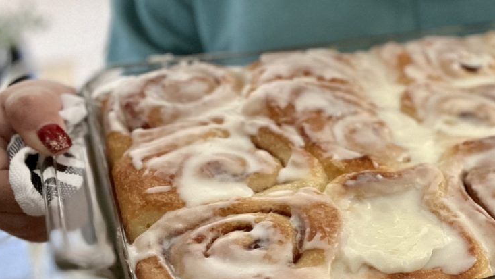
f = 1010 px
wondering how long the cinnamon roll near (x=204, y=165) is
No need to be exact. Write numbers in words.
ten centimetres
